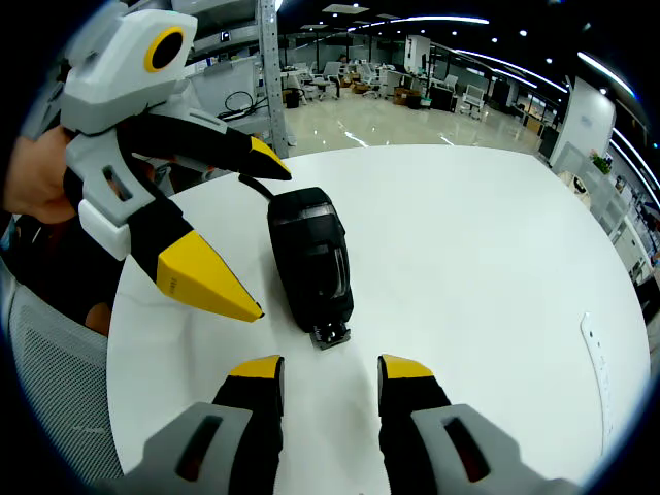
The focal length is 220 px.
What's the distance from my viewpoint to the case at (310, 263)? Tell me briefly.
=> Around 128 mm.
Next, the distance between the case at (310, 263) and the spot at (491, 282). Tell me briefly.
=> Around 195 mm.
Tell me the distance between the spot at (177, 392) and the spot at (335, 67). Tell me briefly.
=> Estimated: 4856 mm.
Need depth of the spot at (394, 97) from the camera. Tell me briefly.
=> About 3301 mm.
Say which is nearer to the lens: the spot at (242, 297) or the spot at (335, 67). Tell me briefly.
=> Going with the spot at (242, 297).
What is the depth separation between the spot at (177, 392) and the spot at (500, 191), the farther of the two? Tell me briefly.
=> My estimate is 183 mm.
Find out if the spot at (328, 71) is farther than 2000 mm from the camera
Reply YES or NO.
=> YES
